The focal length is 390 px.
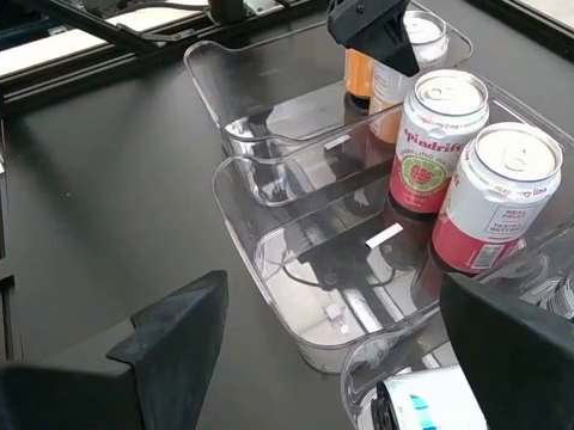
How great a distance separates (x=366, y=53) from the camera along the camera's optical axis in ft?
0.964

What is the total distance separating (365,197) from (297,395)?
0.204 metres

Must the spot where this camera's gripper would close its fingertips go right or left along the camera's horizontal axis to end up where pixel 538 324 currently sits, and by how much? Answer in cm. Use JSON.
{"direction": "right", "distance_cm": 3.4}

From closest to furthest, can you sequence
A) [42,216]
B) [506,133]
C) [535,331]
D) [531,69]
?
[535,331] < [506,133] < [42,216] < [531,69]

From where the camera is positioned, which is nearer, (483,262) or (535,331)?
(535,331)

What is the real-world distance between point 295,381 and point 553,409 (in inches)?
10.41

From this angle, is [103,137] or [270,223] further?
[103,137]

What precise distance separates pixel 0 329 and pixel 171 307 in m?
0.380

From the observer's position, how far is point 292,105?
0.502m

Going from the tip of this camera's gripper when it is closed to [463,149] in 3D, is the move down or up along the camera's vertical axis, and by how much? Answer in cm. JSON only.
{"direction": "up", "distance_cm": 6.7}

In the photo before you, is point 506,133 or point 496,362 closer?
point 496,362

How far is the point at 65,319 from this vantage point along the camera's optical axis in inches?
14.14

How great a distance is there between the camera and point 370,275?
0.353 meters

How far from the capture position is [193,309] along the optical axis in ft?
0.259

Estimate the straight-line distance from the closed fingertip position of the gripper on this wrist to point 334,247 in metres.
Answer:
0.266

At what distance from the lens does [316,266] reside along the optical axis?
36.3 centimetres

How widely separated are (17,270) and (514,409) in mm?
450

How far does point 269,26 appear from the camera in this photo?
0.619 metres

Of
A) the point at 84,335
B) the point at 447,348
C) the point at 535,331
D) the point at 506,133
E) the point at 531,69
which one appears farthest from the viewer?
the point at 531,69

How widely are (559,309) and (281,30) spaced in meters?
0.538

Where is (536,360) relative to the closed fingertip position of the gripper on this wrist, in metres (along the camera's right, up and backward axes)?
(0.031, -0.007, 0.040)

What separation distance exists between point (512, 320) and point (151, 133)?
0.496 metres

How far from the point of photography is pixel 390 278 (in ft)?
1.145

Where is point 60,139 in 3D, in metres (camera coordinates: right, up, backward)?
(-0.297, 0.100, -0.514)

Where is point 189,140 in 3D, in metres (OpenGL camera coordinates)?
(-0.121, 0.093, -0.485)

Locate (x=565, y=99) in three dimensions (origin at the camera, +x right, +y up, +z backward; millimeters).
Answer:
(345, 143, -466)

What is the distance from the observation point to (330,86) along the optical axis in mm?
516
